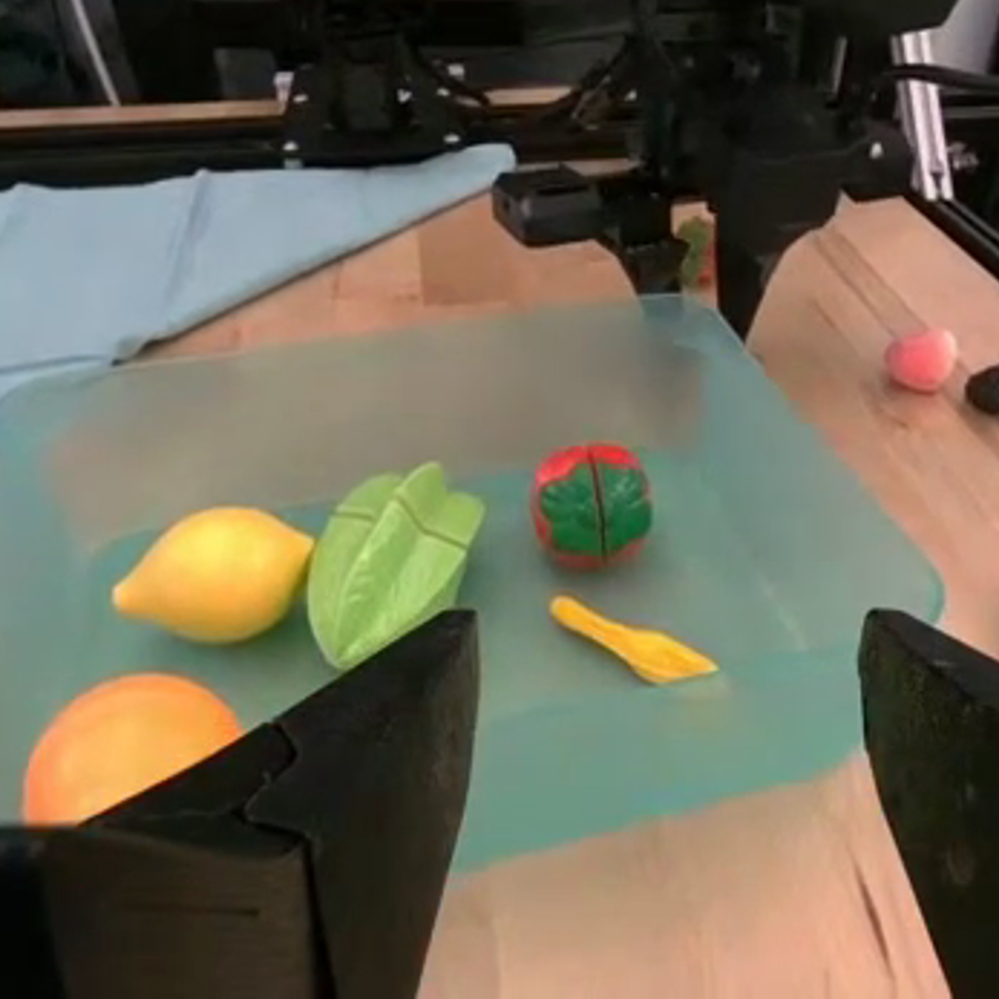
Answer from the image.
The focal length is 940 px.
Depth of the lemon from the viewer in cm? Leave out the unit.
28.8
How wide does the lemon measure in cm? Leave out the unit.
4.7
